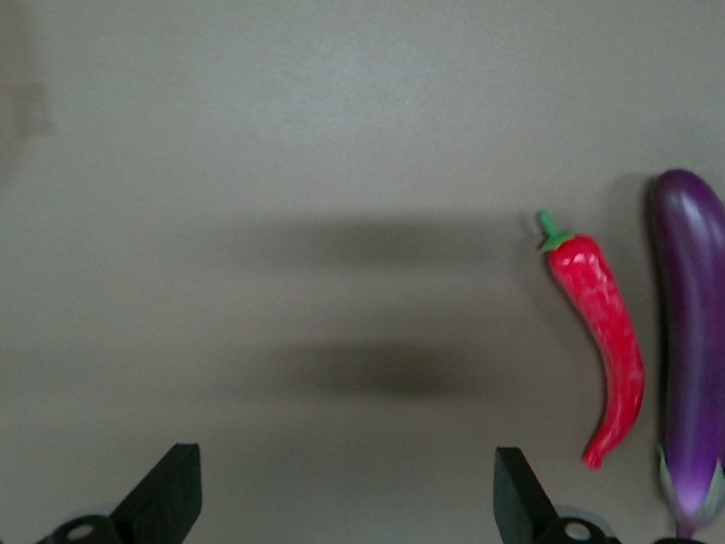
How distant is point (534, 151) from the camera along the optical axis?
288 millimetres

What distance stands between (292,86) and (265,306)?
0.431 ft

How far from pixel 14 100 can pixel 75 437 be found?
21.2cm

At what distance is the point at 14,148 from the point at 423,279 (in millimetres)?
252

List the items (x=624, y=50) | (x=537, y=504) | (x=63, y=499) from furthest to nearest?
(x=63, y=499) > (x=624, y=50) > (x=537, y=504)

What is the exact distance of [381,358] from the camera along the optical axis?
31.8cm

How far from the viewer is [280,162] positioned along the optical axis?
0.960ft

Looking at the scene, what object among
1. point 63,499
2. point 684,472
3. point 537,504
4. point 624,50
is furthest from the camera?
point 63,499

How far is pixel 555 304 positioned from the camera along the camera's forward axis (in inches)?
12.13

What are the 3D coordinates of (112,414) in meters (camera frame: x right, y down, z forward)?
(-0.163, 0.093, 0.330)

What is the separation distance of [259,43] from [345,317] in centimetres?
16.7

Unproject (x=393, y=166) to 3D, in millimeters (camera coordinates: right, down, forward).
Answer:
(19, -62, 292)

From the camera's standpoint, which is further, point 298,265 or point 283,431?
point 283,431

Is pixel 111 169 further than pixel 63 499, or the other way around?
pixel 63 499

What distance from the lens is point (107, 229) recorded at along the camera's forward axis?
303mm

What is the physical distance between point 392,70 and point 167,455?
0.747 feet

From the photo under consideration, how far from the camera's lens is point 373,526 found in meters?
0.34

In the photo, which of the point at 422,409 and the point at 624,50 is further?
the point at 422,409

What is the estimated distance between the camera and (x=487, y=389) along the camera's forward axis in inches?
12.65

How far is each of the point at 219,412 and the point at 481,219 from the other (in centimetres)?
20.8

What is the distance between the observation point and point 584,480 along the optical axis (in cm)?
33.4

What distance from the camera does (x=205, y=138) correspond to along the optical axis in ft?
0.95

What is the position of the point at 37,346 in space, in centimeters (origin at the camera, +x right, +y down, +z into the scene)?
(-20.5, 4.7, 32.0)
